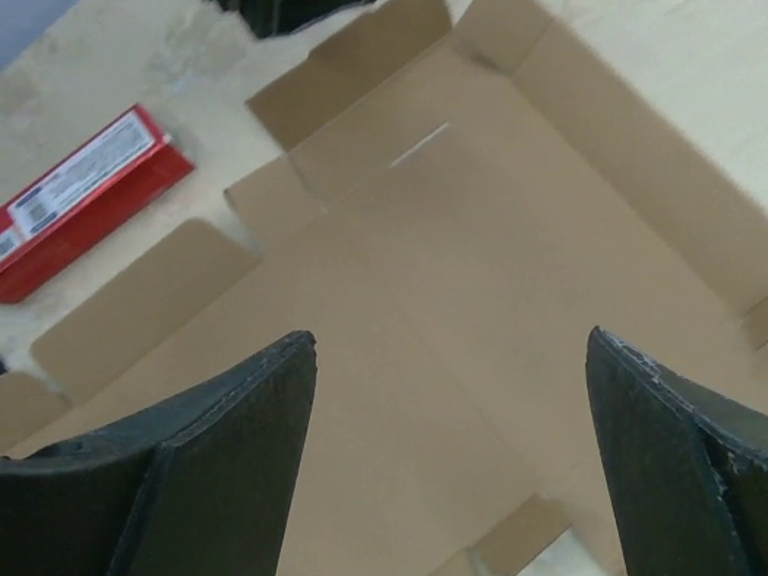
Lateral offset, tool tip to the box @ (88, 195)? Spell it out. Left: twenty-seven centimetres
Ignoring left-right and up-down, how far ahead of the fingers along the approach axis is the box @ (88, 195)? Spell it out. Twenty-four centimetres
